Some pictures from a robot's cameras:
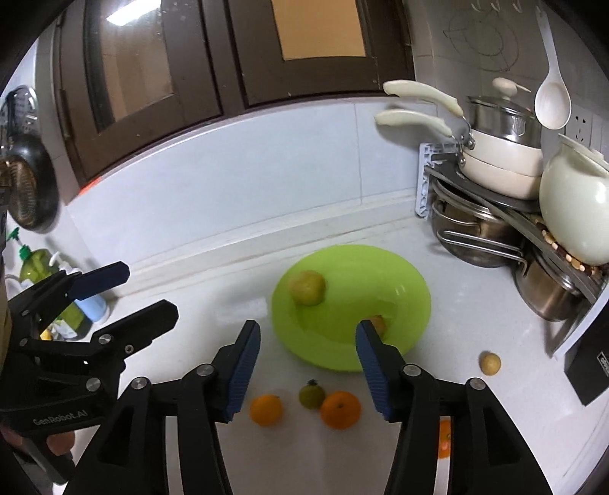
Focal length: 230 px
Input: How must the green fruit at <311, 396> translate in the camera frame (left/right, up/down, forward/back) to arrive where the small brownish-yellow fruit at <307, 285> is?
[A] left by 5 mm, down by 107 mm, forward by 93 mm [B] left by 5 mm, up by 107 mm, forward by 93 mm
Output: B
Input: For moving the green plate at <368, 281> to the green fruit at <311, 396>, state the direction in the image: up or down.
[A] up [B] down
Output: B
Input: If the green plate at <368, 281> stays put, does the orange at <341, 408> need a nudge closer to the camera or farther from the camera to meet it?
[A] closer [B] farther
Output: B
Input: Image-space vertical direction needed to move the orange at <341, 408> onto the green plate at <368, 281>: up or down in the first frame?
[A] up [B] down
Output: A
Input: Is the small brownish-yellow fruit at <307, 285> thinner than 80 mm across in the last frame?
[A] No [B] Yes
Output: B
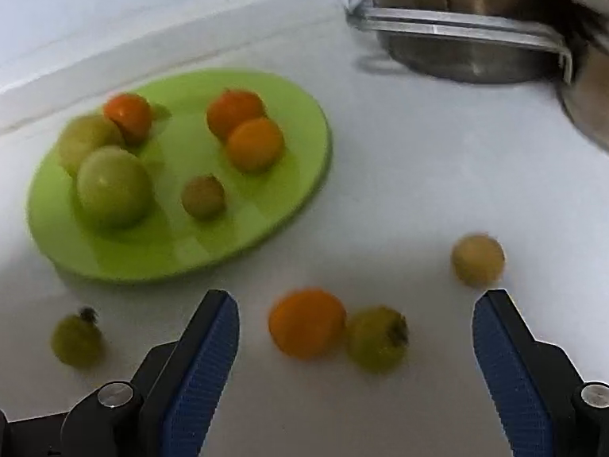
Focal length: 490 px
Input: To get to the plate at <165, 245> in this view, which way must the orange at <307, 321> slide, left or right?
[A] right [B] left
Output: B
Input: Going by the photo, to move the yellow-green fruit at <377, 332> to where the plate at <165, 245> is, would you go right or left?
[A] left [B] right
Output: A
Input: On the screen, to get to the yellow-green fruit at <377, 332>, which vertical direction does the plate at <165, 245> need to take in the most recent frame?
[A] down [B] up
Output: A
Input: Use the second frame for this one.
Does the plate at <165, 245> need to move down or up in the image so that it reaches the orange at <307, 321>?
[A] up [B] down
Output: B
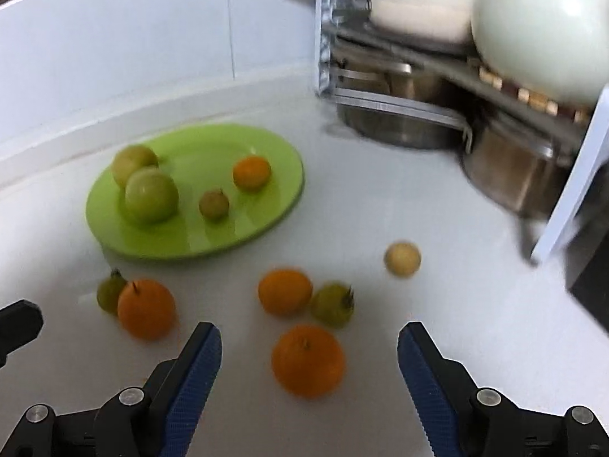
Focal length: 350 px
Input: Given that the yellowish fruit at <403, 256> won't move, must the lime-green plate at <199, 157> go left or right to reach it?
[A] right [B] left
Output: A
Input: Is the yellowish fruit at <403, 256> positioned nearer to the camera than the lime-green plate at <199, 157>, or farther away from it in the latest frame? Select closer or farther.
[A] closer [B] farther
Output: A
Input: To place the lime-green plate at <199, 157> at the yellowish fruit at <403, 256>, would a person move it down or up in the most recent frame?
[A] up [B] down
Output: B
